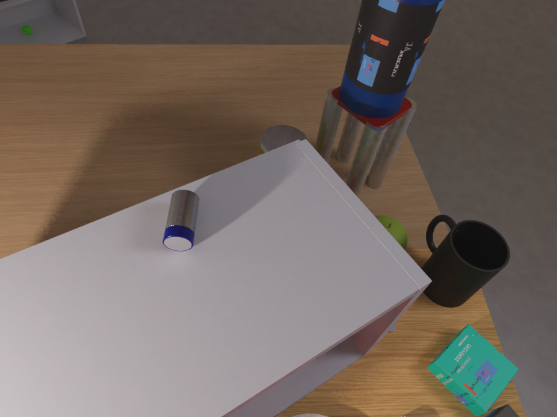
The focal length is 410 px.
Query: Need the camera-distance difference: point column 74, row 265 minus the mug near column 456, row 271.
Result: -17.5 cm.
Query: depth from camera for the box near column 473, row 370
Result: 51.5 cm.
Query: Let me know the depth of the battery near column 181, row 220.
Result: 35.7 cm.
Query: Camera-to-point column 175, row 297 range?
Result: 34.3 cm.
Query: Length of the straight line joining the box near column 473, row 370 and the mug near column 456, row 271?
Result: 12.4 cm.
